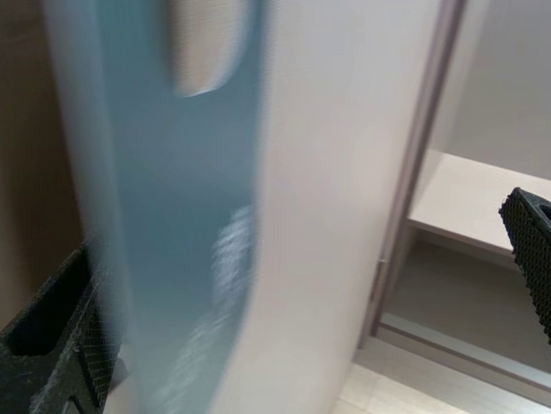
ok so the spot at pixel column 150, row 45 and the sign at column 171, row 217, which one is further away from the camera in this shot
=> the sign at column 171, row 217
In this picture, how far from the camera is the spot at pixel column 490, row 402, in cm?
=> roughly 115.9 cm
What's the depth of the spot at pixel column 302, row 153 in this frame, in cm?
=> roughly 40.1 cm
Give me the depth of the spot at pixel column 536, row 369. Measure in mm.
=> roughly 1168 mm
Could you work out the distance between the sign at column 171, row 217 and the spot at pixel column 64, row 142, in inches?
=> roughly 1.4 in
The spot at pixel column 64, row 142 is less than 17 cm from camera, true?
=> yes
